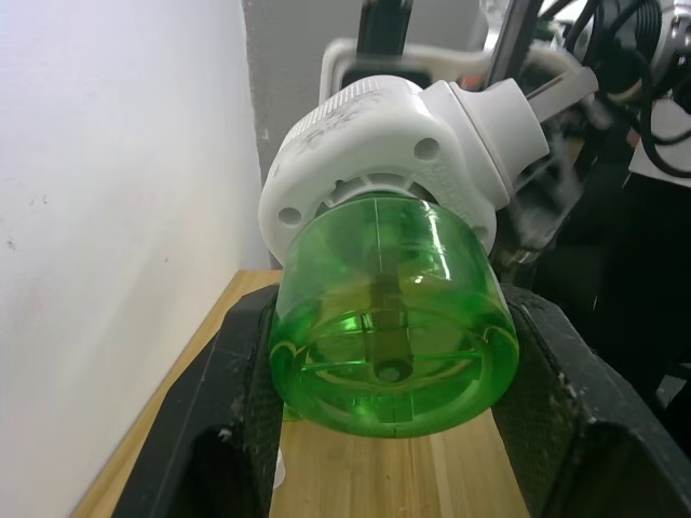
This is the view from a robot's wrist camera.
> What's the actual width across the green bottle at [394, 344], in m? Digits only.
0.040
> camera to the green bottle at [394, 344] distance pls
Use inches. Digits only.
2.7
